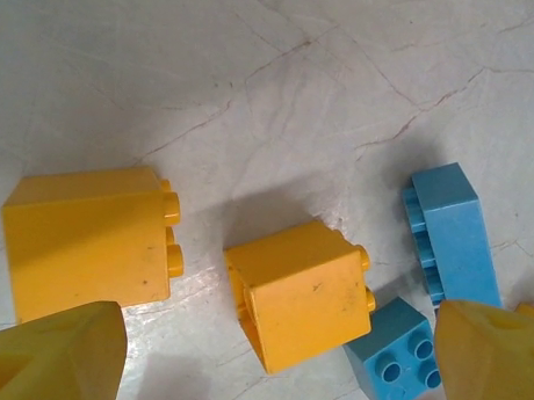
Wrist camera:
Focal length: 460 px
What advance is still needed to bring the fingertips level with the yellow brick at (x=303, y=298), in mm? 40 millimeters.
What advance is still needed to bring the fingertips level with the light blue lego at (x=442, y=205), in mm? 66 millimeters.
Need the left-right offset of the yellow brick at (x=303, y=298) wrt the fingertips. In mm, please. Right: 8 millimeters.
does the gripper's pointing line pass within 26 millimeters of the light blue lego at (x=442, y=205)
Answer yes or no. No.
